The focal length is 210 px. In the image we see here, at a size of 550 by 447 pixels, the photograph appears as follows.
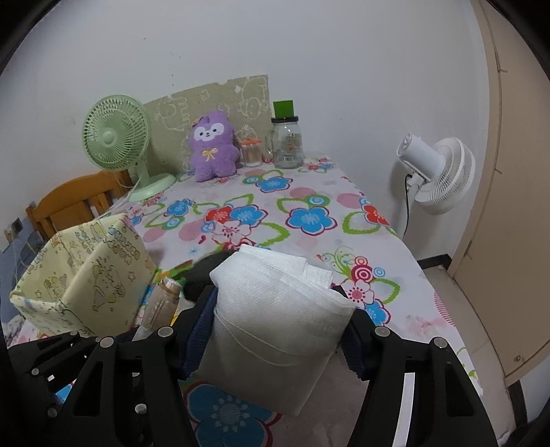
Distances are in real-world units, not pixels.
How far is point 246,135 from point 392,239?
54.9cm

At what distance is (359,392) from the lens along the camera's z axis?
12.7cm

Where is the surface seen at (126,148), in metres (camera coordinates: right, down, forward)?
(-0.376, -0.224, 0.413)

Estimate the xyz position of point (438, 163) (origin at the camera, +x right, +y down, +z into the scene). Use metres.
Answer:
(0.523, -0.229, 0.488)

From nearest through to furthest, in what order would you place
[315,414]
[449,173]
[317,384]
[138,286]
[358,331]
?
[358,331], [315,414], [317,384], [138,286], [449,173]

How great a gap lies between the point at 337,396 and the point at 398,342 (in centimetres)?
10.9

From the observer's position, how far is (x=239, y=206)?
407 millimetres

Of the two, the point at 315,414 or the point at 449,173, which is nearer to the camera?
the point at 315,414

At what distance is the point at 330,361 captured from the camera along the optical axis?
6.16 inches

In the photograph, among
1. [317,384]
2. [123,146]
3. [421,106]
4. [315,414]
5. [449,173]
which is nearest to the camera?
[315,414]

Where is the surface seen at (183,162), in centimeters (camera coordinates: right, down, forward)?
(-31.3, -25.6, 66.3)

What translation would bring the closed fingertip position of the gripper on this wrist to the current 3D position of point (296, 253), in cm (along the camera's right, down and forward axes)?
(2.9, -1.3, 14.8)

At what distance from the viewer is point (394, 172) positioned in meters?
0.711

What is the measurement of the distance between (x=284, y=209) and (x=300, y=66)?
49.8cm

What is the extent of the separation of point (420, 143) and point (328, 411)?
694 millimetres

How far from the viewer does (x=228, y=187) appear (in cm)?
49.5

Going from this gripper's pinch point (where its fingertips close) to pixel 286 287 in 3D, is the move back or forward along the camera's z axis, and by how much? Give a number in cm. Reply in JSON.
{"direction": "back", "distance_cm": 3.4}

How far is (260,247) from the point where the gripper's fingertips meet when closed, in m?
0.165

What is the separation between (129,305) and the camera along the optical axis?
0.650ft

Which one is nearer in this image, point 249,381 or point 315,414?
point 249,381

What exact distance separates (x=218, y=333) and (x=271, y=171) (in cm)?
50.8

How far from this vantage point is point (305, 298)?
9.1 centimetres

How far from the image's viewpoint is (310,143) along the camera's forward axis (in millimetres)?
652

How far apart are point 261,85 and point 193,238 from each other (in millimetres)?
519

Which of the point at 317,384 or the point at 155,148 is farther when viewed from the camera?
the point at 155,148

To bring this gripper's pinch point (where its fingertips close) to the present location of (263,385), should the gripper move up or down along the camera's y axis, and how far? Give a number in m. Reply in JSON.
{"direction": "down", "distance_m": 0.040}

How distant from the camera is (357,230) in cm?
30.3
